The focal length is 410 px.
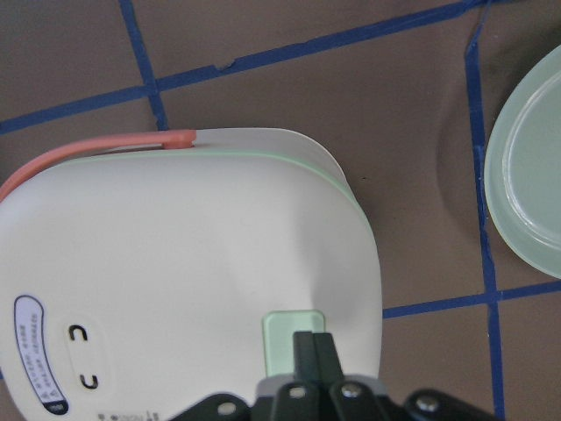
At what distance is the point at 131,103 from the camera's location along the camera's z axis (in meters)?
0.326

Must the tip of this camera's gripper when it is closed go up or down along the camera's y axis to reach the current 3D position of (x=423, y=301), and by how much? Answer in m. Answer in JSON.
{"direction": "down", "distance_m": 0.024}

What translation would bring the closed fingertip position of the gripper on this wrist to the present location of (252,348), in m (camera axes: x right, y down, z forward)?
(-0.025, -0.001, 0.011)

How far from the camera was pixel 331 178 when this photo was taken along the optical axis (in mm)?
181

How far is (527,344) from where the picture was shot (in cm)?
36.8

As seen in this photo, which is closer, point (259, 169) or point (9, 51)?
point (259, 169)

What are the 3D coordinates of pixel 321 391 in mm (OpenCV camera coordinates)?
(11, 55, 120)

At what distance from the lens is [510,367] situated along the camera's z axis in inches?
14.83

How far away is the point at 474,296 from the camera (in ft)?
1.173

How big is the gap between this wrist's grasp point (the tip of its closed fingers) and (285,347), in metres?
0.015

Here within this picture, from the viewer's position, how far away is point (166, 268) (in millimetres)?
165

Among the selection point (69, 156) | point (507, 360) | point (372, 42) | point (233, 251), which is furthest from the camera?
point (507, 360)

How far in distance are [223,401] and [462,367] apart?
34.4 cm

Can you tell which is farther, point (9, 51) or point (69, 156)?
point (9, 51)

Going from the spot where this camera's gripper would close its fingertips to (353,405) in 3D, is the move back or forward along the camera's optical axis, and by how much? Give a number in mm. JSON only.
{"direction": "back", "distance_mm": 53}

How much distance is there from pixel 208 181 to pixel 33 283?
0.284ft

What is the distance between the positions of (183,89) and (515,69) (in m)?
0.252

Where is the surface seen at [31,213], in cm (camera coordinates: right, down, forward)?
(-10.4, 0.2, 16.5)

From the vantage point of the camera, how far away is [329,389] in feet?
0.386

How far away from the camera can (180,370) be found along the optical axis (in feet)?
0.578

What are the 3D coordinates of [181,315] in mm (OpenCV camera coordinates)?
(-43, 45, 169)

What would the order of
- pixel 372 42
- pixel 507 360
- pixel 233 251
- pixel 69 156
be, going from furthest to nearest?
pixel 507 360, pixel 372 42, pixel 69 156, pixel 233 251

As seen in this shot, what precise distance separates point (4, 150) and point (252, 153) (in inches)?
11.19

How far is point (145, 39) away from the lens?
0.311 meters

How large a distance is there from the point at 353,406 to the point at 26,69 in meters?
0.353

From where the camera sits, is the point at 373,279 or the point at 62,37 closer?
the point at 373,279

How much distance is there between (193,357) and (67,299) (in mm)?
58
